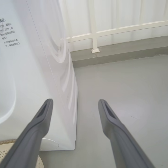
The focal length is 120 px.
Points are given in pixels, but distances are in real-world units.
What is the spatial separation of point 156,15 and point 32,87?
115.1 cm

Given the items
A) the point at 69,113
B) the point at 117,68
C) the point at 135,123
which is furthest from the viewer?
the point at 117,68

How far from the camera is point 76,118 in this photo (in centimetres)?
58.3

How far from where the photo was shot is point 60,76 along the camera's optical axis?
1.202 ft

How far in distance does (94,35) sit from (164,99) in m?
0.681

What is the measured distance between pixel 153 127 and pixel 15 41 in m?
0.582

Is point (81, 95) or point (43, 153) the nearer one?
point (43, 153)

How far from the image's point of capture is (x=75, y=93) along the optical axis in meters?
0.631

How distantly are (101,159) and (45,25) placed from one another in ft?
1.594

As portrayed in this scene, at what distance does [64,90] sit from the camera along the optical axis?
0.401 m

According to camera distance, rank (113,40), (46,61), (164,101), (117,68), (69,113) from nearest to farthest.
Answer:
1. (46,61)
2. (69,113)
3. (164,101)
4. (117,68)
5. (113,40)

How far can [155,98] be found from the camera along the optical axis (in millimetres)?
643

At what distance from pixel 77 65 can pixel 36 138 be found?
99.8cm

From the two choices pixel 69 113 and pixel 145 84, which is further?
pixel 145 84

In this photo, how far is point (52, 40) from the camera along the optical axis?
0.326 metres

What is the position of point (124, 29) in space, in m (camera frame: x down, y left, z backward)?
(-0.447, -0.324, -0.968)

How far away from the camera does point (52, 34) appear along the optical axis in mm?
338

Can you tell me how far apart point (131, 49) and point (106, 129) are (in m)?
1.062

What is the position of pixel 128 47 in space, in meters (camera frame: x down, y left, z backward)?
(-0.316, -0.387, -1.054)

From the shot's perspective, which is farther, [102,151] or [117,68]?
[117,68]

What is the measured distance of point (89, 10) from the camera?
3.006ft

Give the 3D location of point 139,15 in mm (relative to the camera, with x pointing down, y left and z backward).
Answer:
(-552, -447, -963)

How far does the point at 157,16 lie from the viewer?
0.973 m
